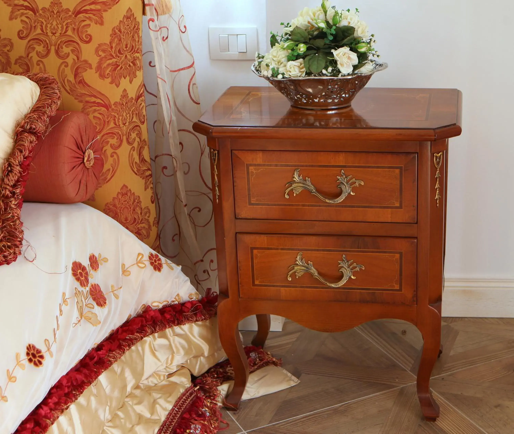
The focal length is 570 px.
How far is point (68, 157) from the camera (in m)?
1.214
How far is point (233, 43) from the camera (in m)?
1.589
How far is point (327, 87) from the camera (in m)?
1.233
